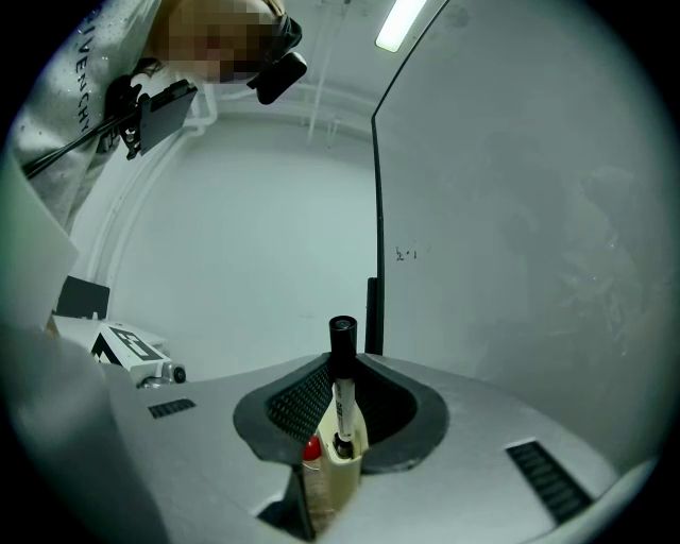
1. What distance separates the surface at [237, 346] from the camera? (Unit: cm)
109.2 centimetres
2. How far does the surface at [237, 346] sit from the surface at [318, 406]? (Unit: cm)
140.7 centimetres
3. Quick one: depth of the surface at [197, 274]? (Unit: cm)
111.7 centimetres
